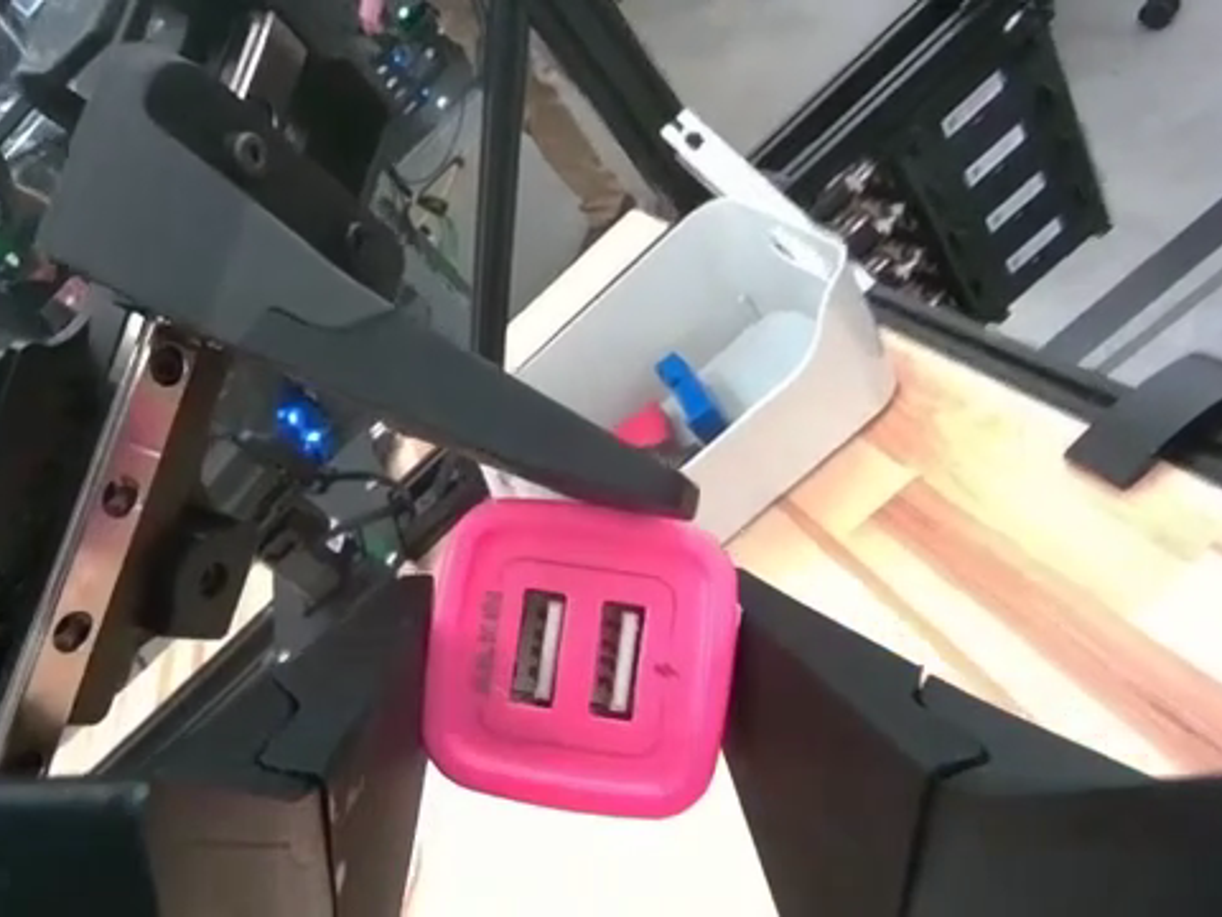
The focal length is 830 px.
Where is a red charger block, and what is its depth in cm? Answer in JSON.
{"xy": [584, 632], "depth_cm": 9.3}
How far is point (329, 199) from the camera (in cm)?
11.9
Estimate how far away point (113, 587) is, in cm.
11.7
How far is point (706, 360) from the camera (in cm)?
50.4
